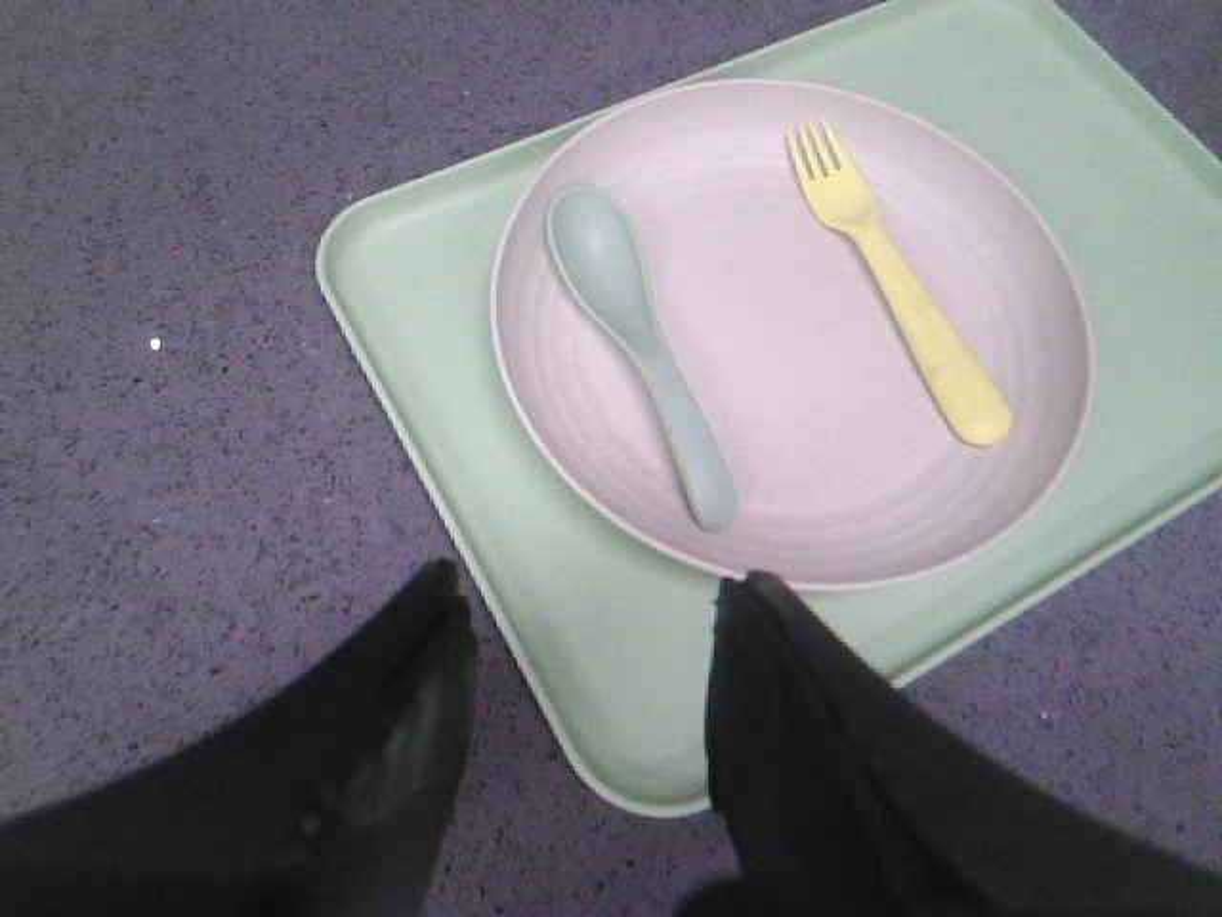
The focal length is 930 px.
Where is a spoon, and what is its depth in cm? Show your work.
Location: (592, 237)
Endpoints: (569, 187), (716, 529)
Apparent size = √((716 - 569)² + (529 - 187)²) = 372 px
True size ≈ 14.6 cm
Depth = focal length · true size / apparent size = 930 · 14.6 / 372 = 36.5 cm
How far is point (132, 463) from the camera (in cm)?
33.6
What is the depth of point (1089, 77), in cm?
45.7
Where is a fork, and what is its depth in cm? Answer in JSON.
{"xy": [969, 400], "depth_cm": 35.9}
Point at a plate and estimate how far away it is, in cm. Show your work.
Location: (860, 488)
Endpoints: (493, 283), (1090, 383)
Apparent size = √((1090 - 493)² + (383 - 283)²) = 605 px
True size ≈ 22.2 cm
Depth = focal length · true size / apparent size = 930 · 22.2 / 605 = 34.1 cm
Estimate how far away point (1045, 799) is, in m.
0.072
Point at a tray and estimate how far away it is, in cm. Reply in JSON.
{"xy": [604, 619], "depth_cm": 31.9}
